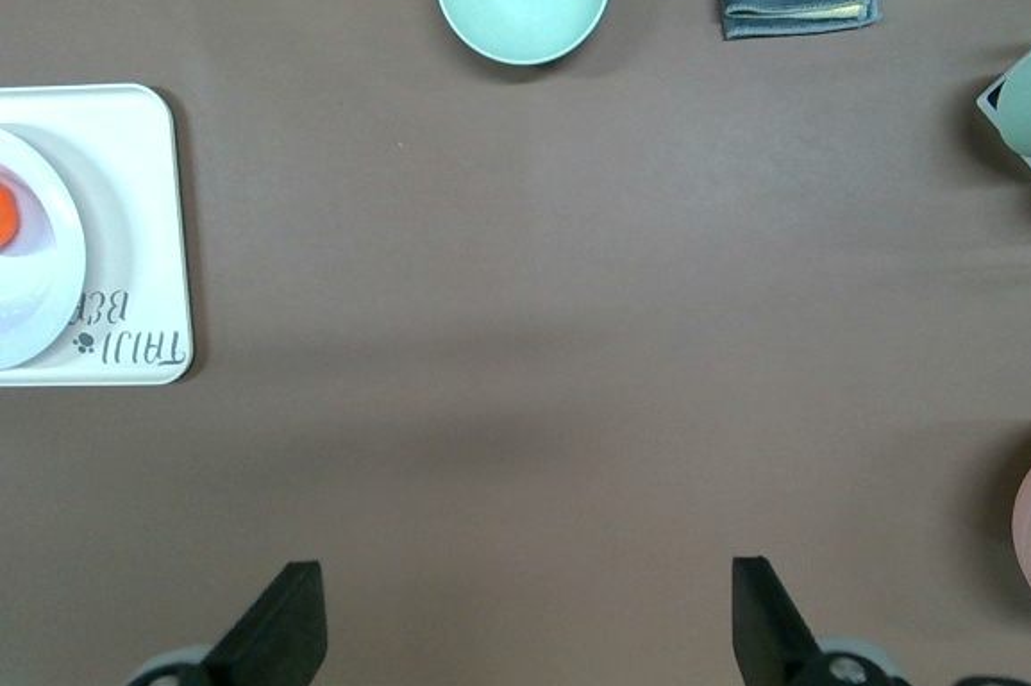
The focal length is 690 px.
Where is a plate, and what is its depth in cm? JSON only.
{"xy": [45, 256], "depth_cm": 62.4}
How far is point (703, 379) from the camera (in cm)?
60.1
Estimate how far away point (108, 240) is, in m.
0.618
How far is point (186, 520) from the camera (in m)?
0.648
